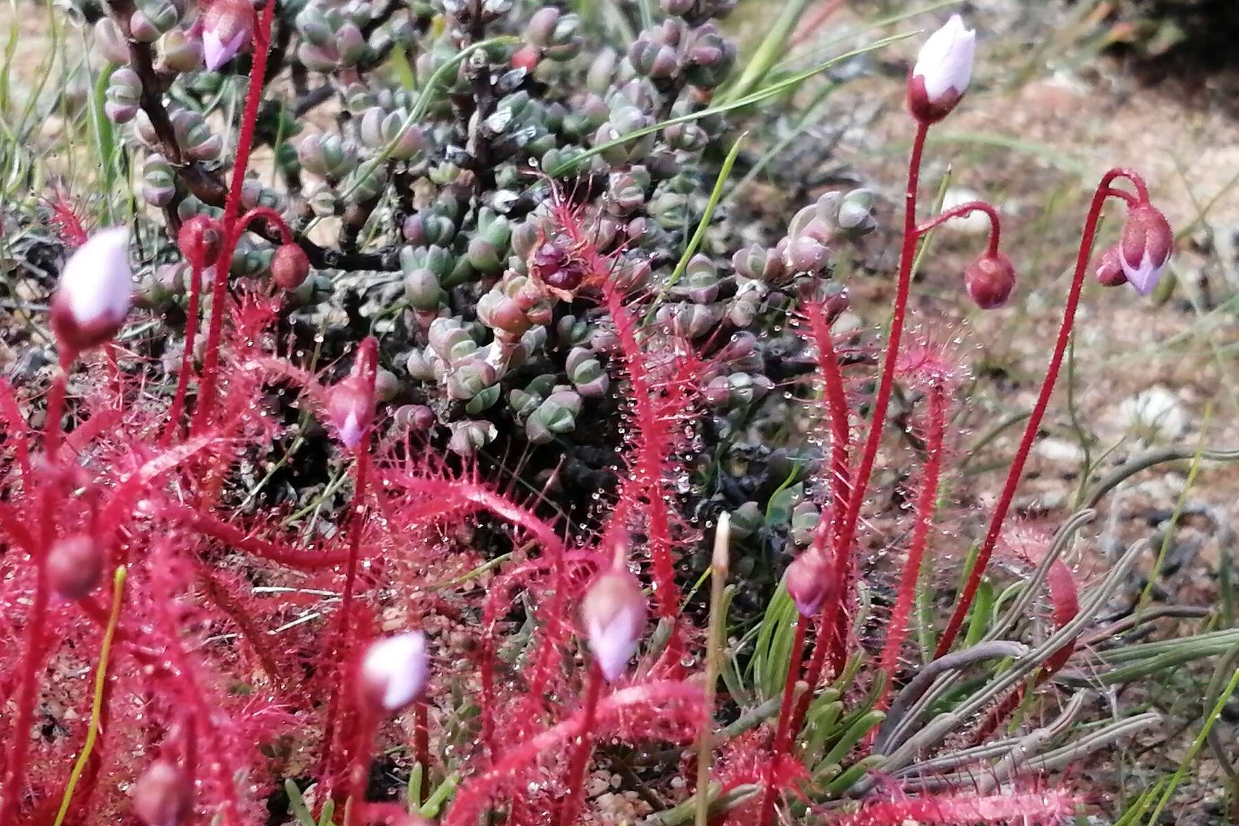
**Pick the nearer of the red stem near column 879, row 402 and pixel column 754, row 283.
A) pixel column 754, row 283
B) the red stem near column 879, row 402**
B) the red stem near column 879, row 402

**I need to know which of the thin green stalk near column 91, row 734 and the reddish seed capsule near column 161, row 799 is farther from the camera.
A) the reddish seed capsule
B) the thin green stalk**
B) the thin green stalk

**How far do you reckon the pink flower bud near column 93, row 293 is from the thin green stalk near column 91, row 734?
A) 50 mm
B) 101 mm**
A) 50 mm

**What distance separates the pink flower bud near column 93, row 293 from the camera?
A) 258 mm
B) 563 mm
C) 175 mm
D) 381 mm**
C) 175 mm

